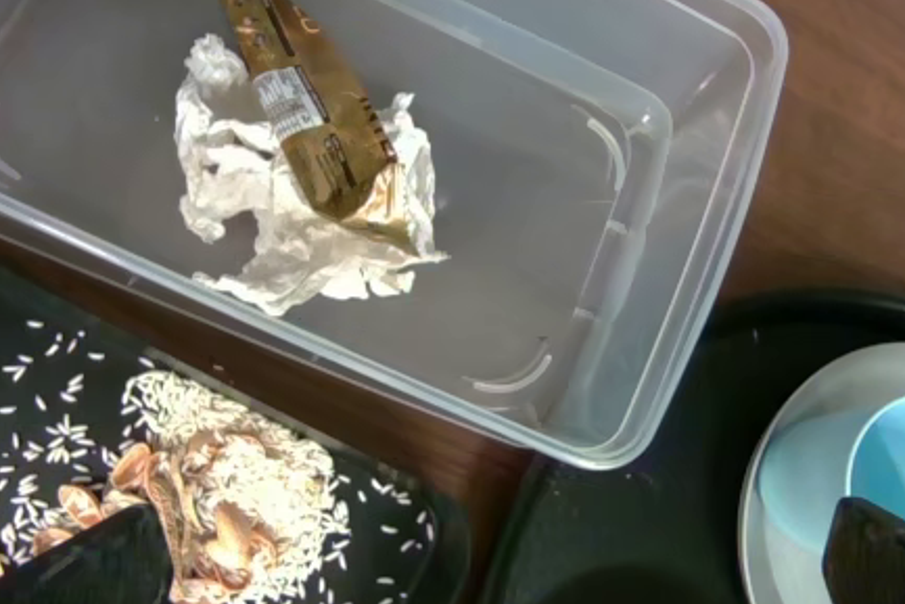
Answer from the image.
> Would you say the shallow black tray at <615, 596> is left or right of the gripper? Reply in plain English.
Right, I think.
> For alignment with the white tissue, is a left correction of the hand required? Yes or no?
Yes.
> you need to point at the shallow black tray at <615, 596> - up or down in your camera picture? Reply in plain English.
Down, toward the shallow black tray at <615, 596>.
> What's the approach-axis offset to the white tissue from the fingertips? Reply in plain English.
17.2cm in the pointing direction.
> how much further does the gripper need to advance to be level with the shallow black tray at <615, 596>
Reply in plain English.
It's 14.6cm.
